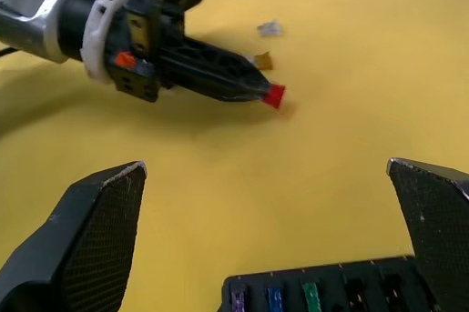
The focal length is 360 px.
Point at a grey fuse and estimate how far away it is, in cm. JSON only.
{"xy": [269, 29], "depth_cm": 31.0}
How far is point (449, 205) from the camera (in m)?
0.076
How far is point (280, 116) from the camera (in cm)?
24.1
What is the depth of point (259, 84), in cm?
23.0
